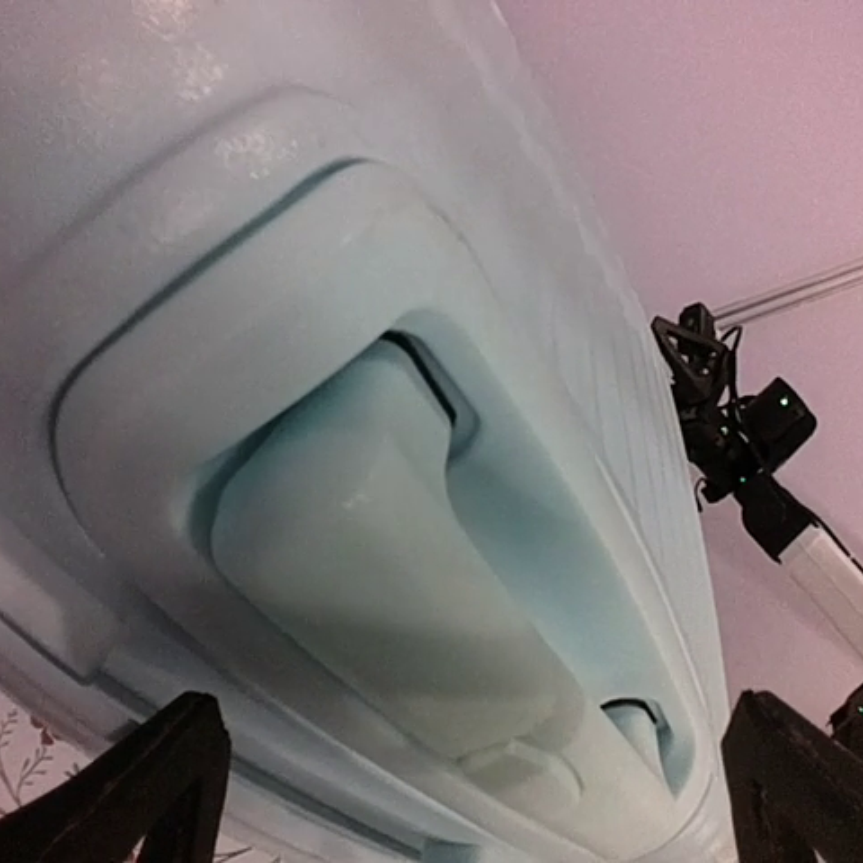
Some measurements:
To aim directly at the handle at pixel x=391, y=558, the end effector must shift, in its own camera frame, up.
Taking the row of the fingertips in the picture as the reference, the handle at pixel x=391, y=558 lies above it.
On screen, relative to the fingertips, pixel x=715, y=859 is lower.
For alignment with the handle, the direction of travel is left.
